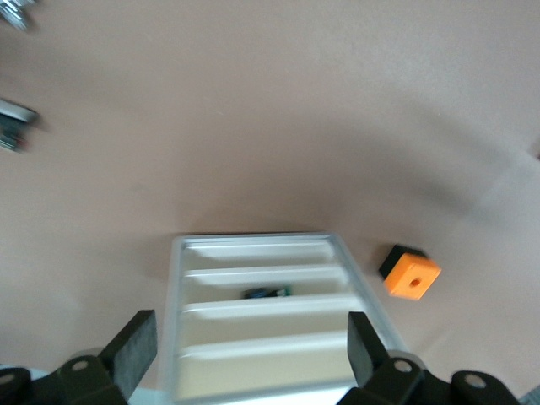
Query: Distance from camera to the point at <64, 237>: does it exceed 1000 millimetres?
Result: No.
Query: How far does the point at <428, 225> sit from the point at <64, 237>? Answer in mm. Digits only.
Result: 656
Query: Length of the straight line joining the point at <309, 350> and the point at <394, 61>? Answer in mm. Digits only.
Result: 415
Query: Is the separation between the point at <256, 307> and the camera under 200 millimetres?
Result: No.
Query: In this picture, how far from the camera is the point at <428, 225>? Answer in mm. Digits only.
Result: 639
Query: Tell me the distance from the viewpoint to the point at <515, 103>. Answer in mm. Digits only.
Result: 528
